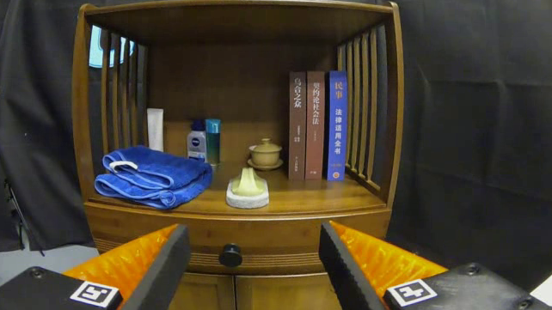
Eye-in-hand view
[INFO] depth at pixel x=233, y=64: 70 centimeters
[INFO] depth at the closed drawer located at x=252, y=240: 44 centimeters
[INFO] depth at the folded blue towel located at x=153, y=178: 46 centimeters
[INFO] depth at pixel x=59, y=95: 92 centimeters
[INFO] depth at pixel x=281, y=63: 71 centimeters
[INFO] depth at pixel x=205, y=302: 47 centimeters
